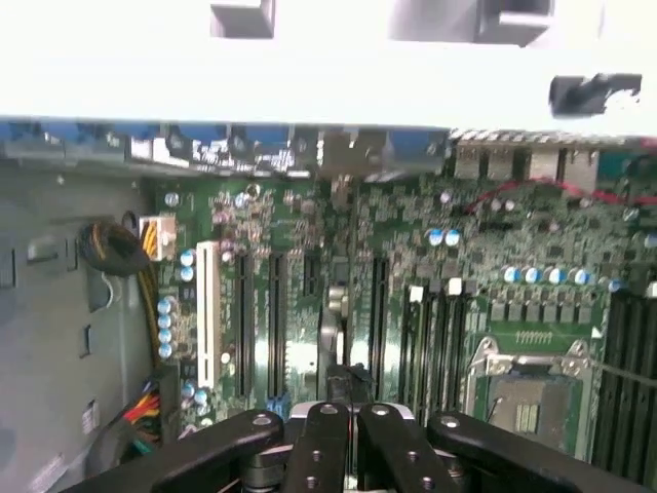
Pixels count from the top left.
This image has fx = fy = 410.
The spot at (301, 462) has a depth from the camera of 0.081 m.
A string stretched from the spot at (459, 104) to the spot at (58, 197) would measure 0.165 m.
Measured from the camera, the spot at (116, 290) is 0.211 m away.
The vector from the spot at (301, 462) to the spot at (79, 384) has a length of 0.157 m.
The estimated distance from the spot at (16, 237) to the spot at (596, 247) is 0.290 m.
The spot at (459, 104) and the spot at (79, 384) differ in depth, and the closer of them is the spot at (459, 104).
The estimated depth of the spot at (16, 237) from the camera is 0.149 m.
The camera depth at the spot at (58, 197) is 0.169 m.
